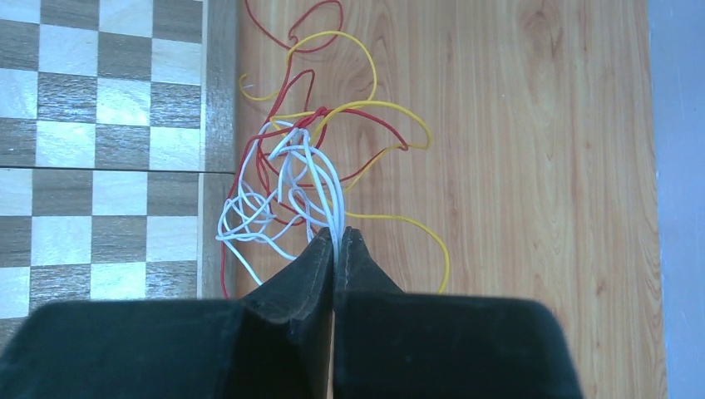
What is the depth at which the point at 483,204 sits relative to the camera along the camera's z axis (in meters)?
0.33

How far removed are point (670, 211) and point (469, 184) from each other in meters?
0.25

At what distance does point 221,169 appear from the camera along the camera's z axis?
24.2 cm

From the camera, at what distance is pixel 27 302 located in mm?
208

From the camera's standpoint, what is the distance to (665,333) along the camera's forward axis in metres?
0.39

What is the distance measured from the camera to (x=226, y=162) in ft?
0.80

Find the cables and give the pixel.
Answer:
(290, 183)

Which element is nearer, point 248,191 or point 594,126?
point 248,191

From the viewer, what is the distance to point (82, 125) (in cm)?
22.0

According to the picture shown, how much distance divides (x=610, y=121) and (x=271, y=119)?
1.178 ft

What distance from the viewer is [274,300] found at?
7.8 centimetres

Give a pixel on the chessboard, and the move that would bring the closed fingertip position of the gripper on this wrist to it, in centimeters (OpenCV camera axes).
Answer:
(100, 150), offset (-15.0, -4.7, 7.2)

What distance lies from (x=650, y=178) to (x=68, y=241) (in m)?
0.54

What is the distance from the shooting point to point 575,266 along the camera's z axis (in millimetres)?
359

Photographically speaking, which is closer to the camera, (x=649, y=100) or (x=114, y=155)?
(x=114, y=155)

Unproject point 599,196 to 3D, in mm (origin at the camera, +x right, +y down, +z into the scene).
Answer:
(263, -1, 371)

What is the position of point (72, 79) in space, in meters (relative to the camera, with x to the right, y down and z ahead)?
(-0.172, -0.073, 0.219)

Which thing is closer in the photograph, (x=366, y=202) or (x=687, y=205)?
(x=366, y=202)

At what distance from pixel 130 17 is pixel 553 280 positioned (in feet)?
1.36
